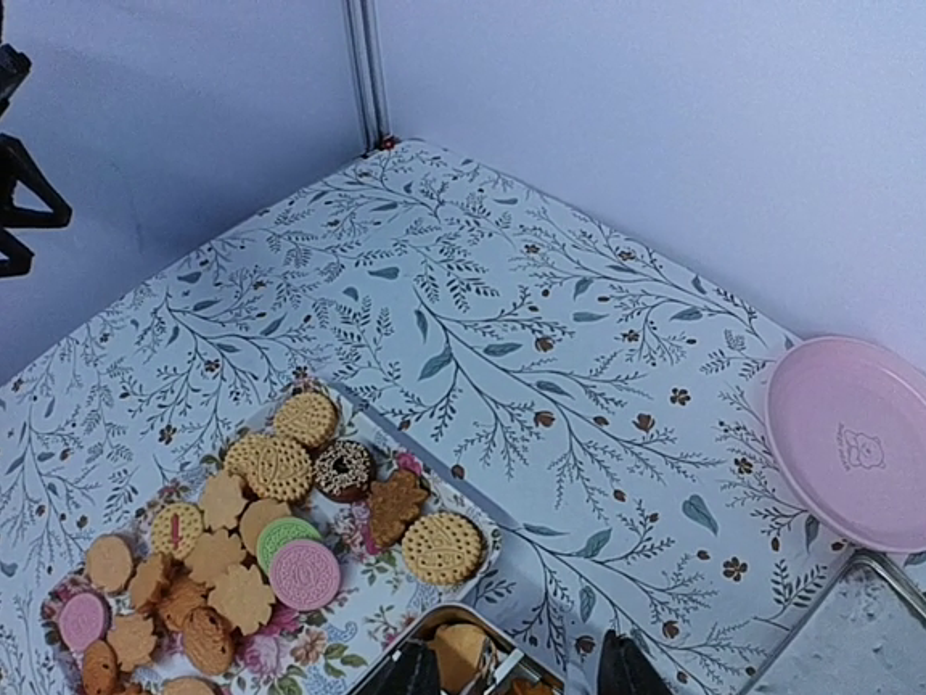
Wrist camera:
<question>If the photo were rotated 360 degrees, which side would the golden cookie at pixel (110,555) end up on, left or right?</question>
<answer>Left</answer>
<question>Which sideways error, left or right from the camera's view, does the golden cookie have when the gripper is the reference?</question>
<answer>Left</answer>
